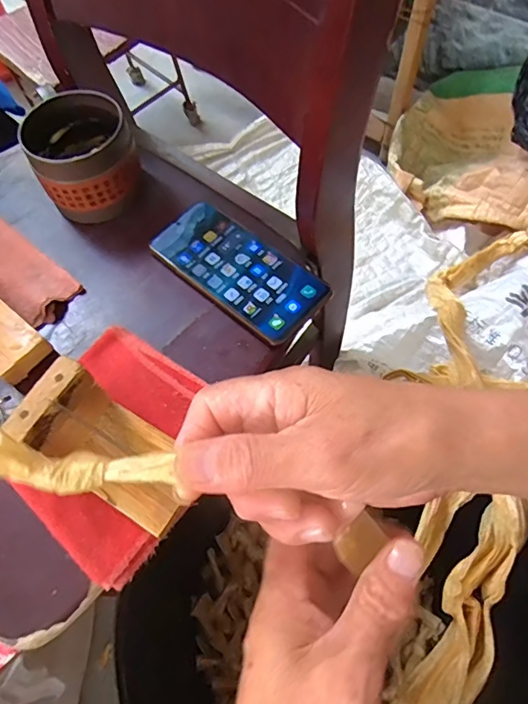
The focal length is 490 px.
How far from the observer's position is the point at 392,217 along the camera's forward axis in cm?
93.8

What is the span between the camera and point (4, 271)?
17.59 inches

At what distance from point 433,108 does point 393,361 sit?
0.620 metres

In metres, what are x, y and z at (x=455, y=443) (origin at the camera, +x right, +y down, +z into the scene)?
(0.079, 0.038, 0.200)

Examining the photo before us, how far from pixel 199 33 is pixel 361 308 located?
0.570 m

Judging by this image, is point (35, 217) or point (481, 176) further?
point (481, 176)

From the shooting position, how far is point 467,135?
3.230ft

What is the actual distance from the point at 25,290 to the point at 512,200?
82.4 cm

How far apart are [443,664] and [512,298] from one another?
17.75 inches

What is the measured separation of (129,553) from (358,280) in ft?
2.270

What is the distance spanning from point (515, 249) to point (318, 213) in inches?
22.58

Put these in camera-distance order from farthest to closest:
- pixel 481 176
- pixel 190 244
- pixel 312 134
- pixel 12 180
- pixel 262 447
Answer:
pixel 481 176 → pixel 12 180 → pixel 190 244 → pixel 312 134 → pixel 262 447

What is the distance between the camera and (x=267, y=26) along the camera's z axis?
33.1 centimetres

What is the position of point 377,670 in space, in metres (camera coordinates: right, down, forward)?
(0.046, 0.130, 0.198)

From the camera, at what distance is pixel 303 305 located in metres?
0.415

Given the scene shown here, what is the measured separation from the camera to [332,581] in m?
0.259

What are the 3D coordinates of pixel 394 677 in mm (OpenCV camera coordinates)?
(145, 360, 537)

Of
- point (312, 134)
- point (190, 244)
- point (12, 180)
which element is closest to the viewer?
point (312, 134)

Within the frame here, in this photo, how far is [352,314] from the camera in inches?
34.85

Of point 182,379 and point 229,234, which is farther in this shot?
point 229,234

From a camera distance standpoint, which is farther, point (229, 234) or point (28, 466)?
point (229, 234)

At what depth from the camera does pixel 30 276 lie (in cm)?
44.3

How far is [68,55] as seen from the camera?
491 millimetres
